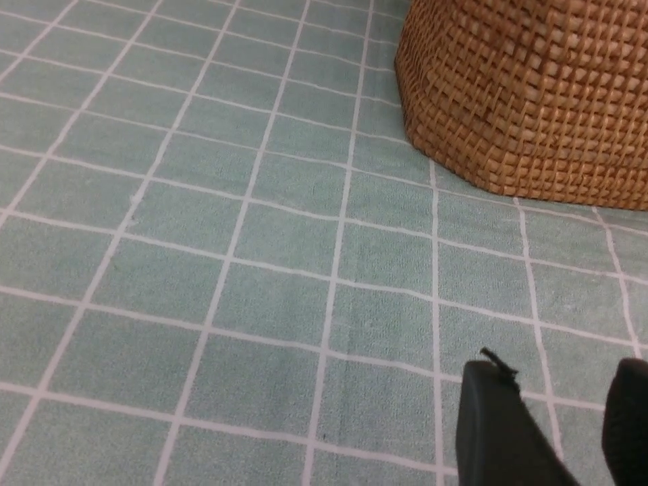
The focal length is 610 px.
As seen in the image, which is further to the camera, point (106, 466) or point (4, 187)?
point (4, 187)

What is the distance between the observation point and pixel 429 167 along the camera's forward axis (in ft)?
1.137

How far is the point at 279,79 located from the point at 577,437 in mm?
261

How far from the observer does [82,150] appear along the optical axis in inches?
11.71

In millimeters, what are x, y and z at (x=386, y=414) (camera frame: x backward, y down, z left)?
(-227, 64, -23)

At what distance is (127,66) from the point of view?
35.7cm

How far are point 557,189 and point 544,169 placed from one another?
1.8cm

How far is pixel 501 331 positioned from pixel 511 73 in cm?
12.4

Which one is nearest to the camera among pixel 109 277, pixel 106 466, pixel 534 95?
pixel 106 466

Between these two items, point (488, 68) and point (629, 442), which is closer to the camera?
point (629, 442)

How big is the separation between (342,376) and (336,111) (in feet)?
0.613

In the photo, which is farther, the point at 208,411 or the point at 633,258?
the point at 633,258

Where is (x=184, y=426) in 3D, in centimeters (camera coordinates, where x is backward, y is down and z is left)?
(-20.7, 6.3, 4.7)

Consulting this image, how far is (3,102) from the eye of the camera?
1.022ft

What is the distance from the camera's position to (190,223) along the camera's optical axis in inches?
10.91

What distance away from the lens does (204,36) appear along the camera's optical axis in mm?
398

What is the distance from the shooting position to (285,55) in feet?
1.327

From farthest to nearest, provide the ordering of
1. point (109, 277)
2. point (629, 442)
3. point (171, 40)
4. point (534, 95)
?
point (171, 40)
point (534, 95)
point (109, 277)
point (629, 442)

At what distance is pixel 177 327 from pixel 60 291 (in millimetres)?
47

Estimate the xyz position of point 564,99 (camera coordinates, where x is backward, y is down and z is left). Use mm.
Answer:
(-297, -69, -116)

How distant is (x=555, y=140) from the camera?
31.2 cm

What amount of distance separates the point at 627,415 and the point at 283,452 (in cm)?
12.6

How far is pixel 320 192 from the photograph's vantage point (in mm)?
311
